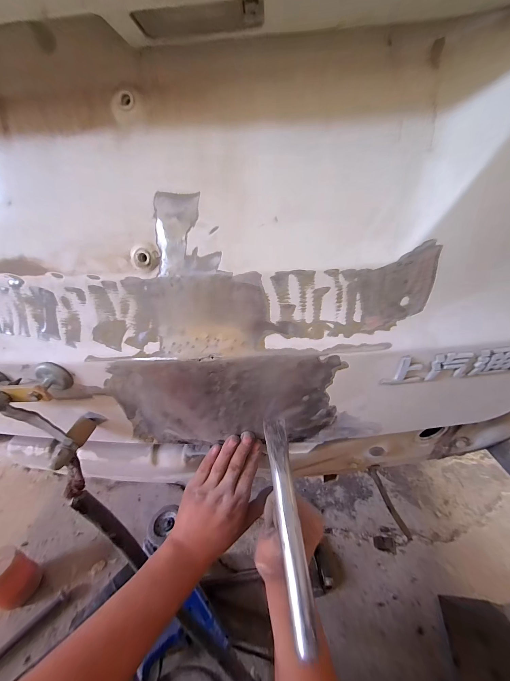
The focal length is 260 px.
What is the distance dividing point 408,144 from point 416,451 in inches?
17.64

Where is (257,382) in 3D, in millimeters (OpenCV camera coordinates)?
(2, 42, 254)

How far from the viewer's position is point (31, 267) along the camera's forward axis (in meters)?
0.23

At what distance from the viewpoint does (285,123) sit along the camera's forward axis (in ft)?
0.64

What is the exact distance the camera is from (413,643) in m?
0.54

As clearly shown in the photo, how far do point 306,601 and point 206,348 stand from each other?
7.82 inches

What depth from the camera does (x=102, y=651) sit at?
22.7cm

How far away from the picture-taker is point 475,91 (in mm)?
184

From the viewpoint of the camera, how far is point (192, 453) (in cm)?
34.2

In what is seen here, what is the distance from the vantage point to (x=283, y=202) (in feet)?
0.69

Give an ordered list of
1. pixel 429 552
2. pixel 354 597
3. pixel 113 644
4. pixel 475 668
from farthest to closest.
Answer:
pixel 429 552, pixel 354 597, pixel 475 668, pixel 113 644

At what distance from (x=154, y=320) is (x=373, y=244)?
20.5 centimetres

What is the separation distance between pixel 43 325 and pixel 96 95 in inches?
7.90

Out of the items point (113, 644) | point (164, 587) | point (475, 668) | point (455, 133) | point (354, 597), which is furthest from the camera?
point (354, 597)

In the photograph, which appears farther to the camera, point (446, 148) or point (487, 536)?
point (487, 536)

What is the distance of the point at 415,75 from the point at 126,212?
24.6cm

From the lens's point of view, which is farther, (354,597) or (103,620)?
(354,597)

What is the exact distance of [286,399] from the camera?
0.883 ft

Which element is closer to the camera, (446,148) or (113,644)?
(446,148)

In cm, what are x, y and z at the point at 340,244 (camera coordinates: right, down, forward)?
(7.2, -8.1, 21.5)

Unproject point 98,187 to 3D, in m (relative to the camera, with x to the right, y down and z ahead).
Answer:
(-0.129, -0.126, 0.211)

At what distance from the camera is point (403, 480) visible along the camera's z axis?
0.83 m

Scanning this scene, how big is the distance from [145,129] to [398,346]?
0.925 ft
